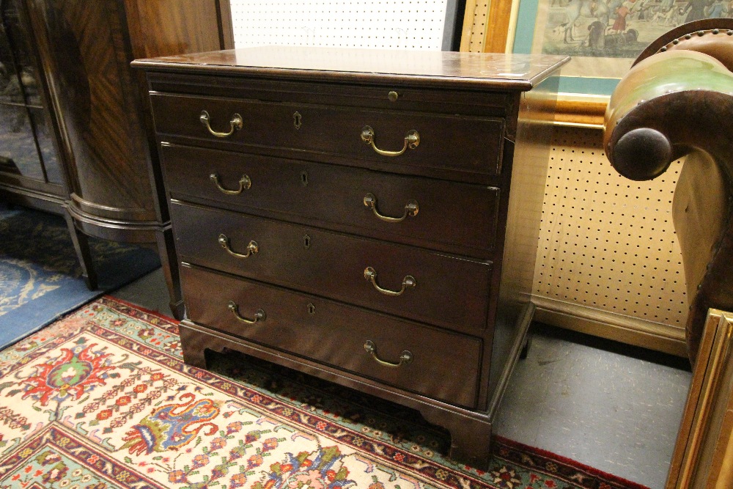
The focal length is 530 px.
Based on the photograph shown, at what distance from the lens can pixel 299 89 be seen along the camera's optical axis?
121 cm

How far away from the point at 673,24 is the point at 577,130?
38cm

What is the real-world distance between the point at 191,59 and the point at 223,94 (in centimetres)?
18

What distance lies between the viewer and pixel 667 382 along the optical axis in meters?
1.71

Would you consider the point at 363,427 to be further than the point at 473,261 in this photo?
Yes

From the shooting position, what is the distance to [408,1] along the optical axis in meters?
1.74

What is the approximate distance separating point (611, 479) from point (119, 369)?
4.94 feet

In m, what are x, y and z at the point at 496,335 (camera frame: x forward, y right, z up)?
(1.26, 0.31, -0.22)

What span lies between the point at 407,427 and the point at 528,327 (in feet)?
1.70

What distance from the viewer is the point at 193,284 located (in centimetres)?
164

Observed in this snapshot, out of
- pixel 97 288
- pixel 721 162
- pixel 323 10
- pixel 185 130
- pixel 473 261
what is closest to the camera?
pixel 721 162

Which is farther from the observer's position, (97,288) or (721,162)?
(97,288)

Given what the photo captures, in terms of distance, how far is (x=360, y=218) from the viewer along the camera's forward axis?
1.27m

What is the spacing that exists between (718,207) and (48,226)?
3.05 meters

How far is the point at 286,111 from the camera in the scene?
4.10 feet

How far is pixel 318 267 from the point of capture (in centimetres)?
138

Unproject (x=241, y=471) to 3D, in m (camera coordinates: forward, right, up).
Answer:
(1.36, -0.32, -0.58)

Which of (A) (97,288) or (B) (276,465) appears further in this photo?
(A) (97,288)

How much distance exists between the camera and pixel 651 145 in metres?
0.58

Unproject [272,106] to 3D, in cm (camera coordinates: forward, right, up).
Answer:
(126, -23, 33)

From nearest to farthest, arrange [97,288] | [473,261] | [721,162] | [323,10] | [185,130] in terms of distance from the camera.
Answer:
[721,162], [473,261], [185,130], [323,10], [97,288]

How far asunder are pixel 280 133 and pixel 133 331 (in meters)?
1.11

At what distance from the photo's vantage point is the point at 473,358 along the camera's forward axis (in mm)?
1276
